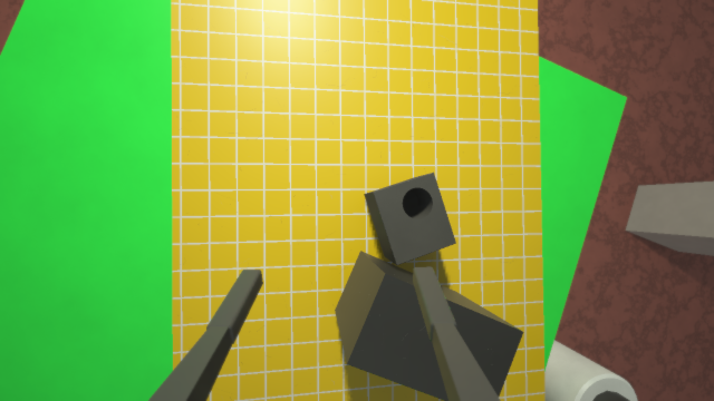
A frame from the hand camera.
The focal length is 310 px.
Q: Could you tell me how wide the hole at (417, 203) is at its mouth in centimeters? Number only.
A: 3.0
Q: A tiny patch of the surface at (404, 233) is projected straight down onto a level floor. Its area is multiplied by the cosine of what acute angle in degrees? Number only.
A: 0
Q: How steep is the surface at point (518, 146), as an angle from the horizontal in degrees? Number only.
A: 0
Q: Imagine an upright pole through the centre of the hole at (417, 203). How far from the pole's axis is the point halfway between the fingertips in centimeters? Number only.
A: 9.5
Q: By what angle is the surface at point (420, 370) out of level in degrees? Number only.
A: 0
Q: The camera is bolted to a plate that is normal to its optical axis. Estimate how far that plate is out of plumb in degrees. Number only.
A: 81
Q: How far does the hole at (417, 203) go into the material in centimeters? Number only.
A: 3.9
